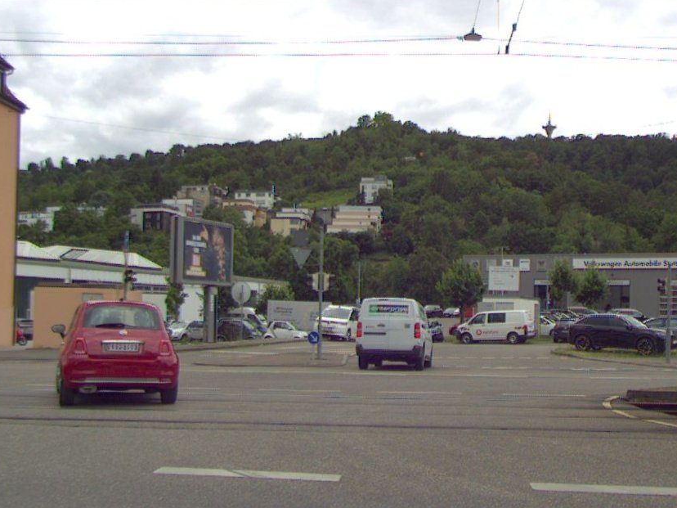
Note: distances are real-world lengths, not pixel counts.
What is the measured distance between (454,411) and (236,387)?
460 centimetres

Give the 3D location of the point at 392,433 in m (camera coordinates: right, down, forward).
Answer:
(0.54, 1.71, 7.90)

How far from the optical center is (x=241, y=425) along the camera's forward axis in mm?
8137

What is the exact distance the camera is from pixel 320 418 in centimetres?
884

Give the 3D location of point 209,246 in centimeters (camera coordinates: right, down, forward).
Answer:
(-587, -27, 3767)

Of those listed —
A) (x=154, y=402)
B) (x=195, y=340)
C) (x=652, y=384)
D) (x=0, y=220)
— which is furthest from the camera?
(x=0, y=220)

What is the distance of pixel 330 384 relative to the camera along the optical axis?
1395 cm

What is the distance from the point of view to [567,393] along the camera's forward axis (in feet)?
41.7

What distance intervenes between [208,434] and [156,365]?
12.1 ft

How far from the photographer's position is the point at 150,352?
11.0 meters

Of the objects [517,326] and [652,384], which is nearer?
[652,384]

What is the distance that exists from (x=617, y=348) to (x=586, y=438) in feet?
74.2

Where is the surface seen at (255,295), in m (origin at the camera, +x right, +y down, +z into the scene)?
(-5.96, 2.97, 59.30)

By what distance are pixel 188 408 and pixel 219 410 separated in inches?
19.3

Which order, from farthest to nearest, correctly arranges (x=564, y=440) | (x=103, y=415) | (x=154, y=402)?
1. (x=154, y=402)
2. (x=103, y=415)
3. (x=564, y=440)

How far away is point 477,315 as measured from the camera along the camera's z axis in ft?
160

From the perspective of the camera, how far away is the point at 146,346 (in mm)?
11048

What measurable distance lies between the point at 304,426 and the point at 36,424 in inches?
103

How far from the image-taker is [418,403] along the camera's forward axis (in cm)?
1048

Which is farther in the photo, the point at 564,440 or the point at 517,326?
the point at 517,326

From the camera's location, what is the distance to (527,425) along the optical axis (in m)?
8.44

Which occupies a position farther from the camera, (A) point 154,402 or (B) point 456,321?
(B) point 456,321

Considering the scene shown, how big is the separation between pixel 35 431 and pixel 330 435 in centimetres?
275
